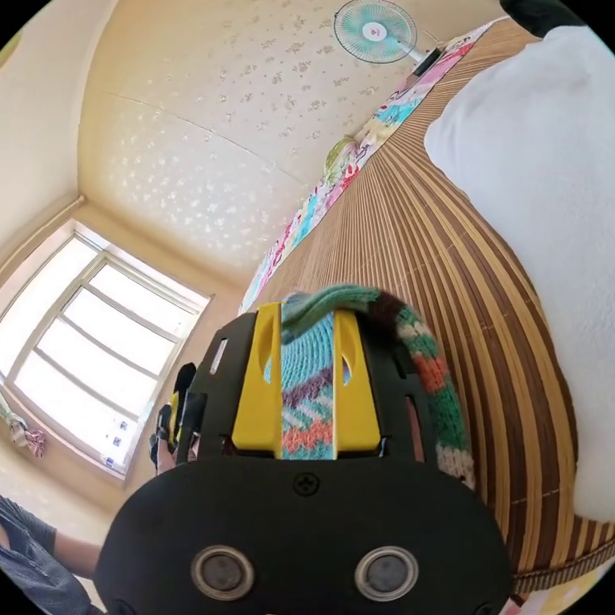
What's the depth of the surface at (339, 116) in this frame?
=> ~116.1 cm.
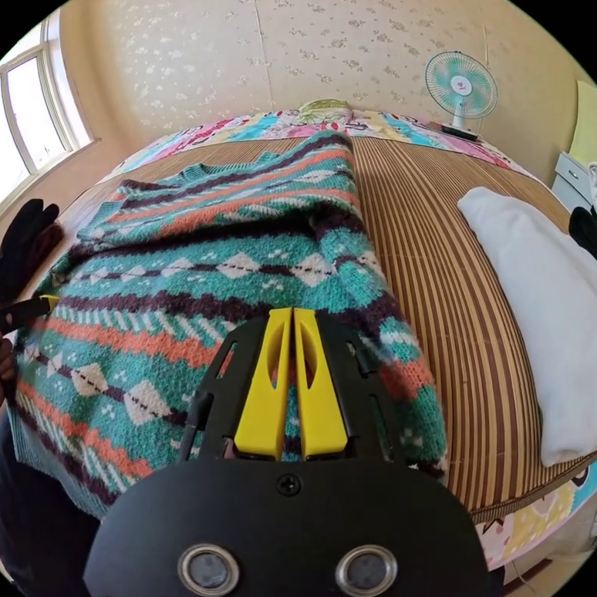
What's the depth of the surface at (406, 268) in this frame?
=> ~22.1 cm.
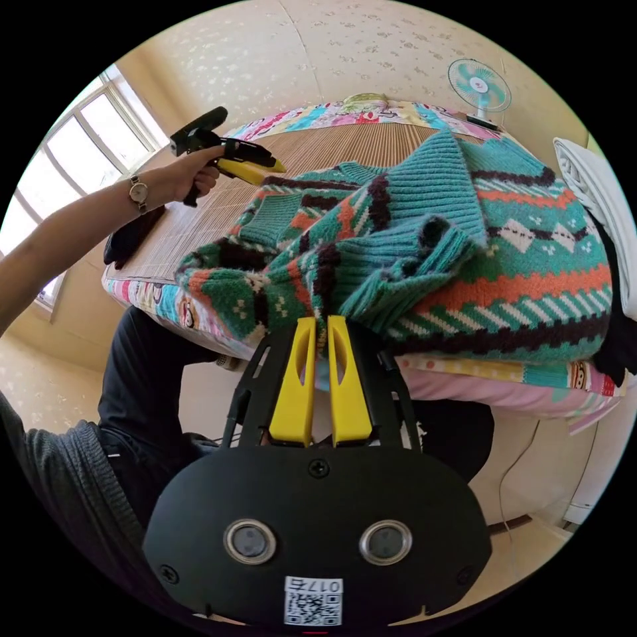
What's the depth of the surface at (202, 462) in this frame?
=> ~4.2 cm.
